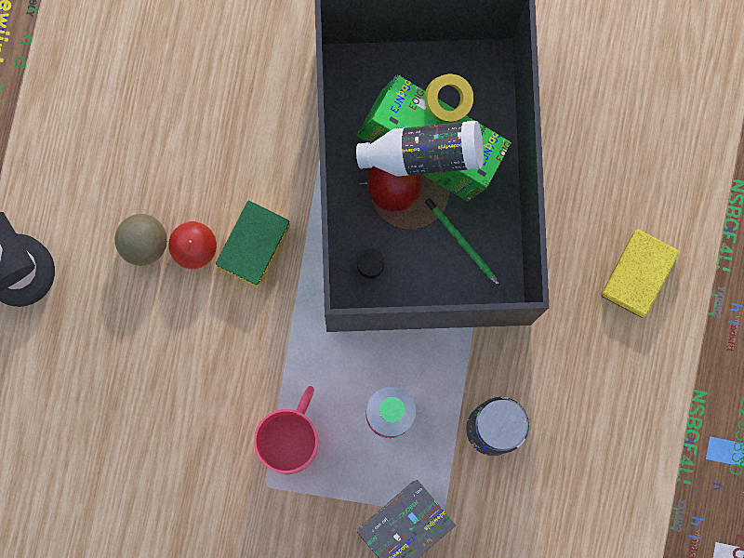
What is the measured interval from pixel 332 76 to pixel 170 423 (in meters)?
0.491

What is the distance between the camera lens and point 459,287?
2.378 metres

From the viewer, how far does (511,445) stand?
2.211 m

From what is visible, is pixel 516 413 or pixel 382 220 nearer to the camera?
pixel 516 413

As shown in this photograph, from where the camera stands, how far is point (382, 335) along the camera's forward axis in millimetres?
2372

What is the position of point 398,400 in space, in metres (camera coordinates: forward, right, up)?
(2.219, 0.032, -0.144)

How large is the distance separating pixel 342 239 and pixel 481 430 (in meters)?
0.331

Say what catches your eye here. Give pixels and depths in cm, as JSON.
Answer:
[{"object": "bottle", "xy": [425, 150], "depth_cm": 218.1}, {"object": "cylinder", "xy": [370, 263], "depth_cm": 234.9}]

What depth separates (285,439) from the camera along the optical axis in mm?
2351

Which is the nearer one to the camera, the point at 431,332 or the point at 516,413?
the point at 516,413

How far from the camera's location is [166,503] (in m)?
2.344

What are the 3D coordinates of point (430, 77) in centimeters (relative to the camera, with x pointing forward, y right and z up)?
(240.9, 7.5, 26.0)

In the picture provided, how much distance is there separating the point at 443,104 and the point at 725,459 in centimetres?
119.6

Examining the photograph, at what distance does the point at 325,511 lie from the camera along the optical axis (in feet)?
7.696

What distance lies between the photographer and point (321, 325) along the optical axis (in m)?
2.373

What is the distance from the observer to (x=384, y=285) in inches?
93.58

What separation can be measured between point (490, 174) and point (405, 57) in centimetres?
24.6
